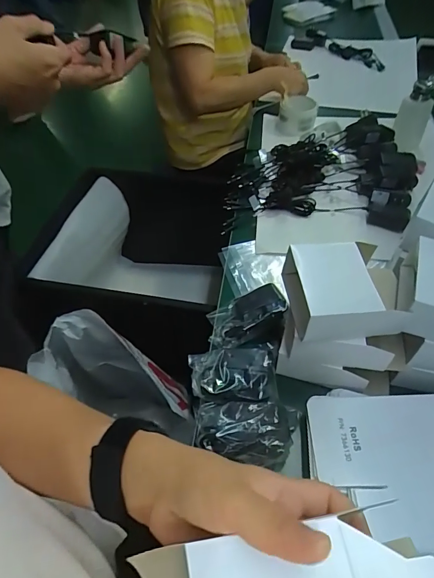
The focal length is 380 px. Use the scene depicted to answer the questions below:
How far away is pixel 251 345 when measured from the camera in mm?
536

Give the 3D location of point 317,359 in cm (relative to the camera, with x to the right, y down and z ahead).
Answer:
(12.4, 8.7, 47.0)

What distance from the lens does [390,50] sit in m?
1.189

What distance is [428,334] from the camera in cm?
41.8

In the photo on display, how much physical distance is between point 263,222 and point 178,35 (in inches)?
18.60

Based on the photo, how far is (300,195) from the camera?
2.496ft

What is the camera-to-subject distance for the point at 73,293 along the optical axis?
767 mm

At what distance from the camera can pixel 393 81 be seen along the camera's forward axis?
1161 mm

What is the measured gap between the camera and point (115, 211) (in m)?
1.026

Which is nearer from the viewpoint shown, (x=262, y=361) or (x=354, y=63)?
(x=262, y=361)

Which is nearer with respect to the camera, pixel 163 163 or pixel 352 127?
pixel 352 127

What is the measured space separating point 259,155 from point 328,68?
0.627 meters

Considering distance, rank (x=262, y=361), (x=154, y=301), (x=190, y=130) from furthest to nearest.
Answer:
(x=190, y=130) > (x=154, y=301) > (x=262, y=361)

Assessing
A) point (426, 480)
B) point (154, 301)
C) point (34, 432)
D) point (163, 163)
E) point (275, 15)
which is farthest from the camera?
point (275, 15)

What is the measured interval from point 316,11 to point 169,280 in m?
1.256

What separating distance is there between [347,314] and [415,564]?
9.37 inches

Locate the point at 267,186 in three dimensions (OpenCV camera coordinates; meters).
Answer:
(0.102, -0.208, 0.773)

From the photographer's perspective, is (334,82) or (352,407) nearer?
(352,407)

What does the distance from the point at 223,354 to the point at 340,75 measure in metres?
1.030

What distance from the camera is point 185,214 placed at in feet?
3.768

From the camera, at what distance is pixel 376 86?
1151 millimetres

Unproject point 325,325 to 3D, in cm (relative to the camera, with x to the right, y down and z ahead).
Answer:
(11.5, 3.8, 40.6)

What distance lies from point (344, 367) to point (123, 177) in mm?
826
